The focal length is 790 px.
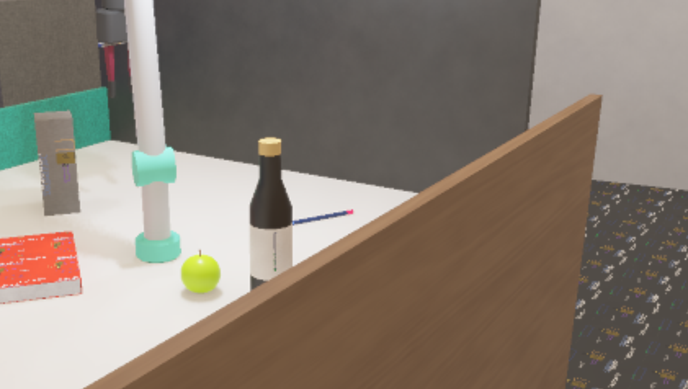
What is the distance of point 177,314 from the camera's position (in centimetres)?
106.4

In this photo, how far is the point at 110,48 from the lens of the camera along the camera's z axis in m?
1.384

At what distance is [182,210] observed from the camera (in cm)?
149.3

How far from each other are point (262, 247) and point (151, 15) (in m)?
0.408

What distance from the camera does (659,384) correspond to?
2.420 m

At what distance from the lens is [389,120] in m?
1.613

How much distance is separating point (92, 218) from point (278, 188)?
21.12 inches

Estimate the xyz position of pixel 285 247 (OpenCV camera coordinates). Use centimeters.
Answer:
(-8.1, 7.3, 108.3)

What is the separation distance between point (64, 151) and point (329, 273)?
2.971 feet

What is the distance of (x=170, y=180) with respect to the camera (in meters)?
1.219

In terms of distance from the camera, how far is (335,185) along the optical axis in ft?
5.468

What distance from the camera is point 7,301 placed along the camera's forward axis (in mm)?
1076

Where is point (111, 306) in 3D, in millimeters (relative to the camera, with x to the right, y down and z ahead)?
(-327, 159, 1079)

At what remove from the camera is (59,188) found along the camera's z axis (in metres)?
1.434

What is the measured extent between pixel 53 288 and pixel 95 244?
0.217 metres

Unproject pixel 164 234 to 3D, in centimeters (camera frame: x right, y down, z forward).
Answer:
(-28.7, 6.4, 123.9)
